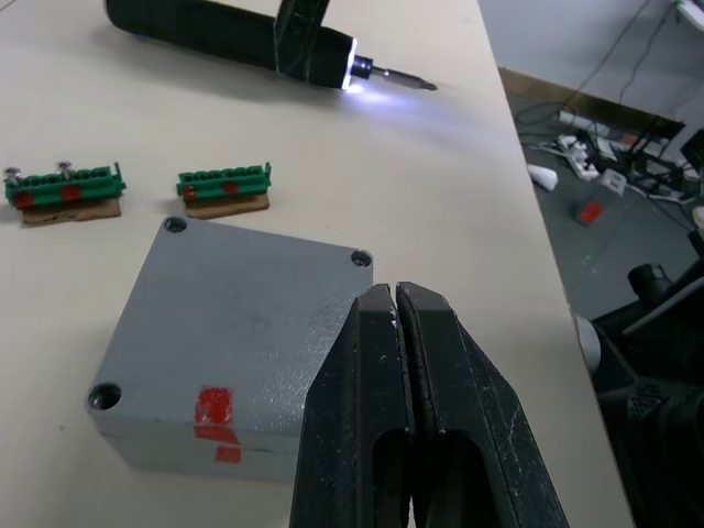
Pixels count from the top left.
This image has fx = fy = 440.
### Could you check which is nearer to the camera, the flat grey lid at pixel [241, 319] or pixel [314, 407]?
pixel [314, 407]

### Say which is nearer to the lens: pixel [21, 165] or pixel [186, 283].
pixel [186, 283]

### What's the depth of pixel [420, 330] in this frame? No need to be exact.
7 cm

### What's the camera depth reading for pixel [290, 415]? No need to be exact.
12 cm

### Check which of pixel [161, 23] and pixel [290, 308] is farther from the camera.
pixel [161, 23]

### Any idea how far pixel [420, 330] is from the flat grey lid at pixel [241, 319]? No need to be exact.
8 cm

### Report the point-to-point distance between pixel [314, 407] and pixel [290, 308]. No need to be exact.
8 cm

